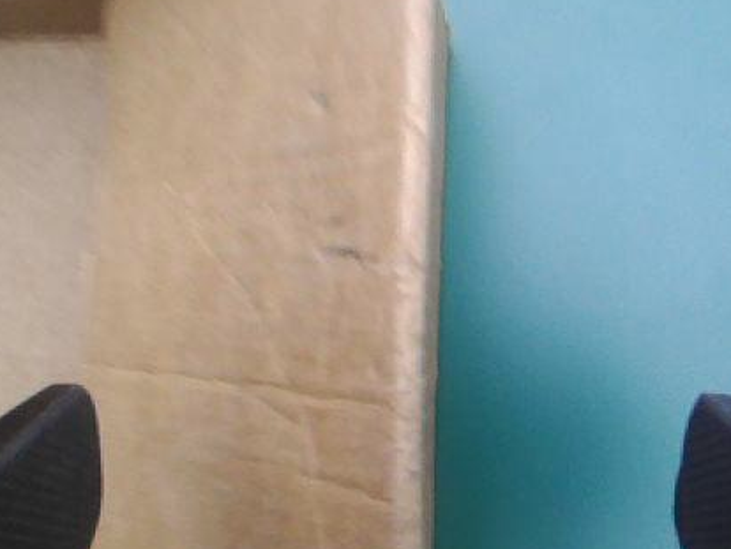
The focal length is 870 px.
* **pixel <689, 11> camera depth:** 22.6 centimeters
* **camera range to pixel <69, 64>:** 25.5 centimeters
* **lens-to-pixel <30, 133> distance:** 25.7 centimeters
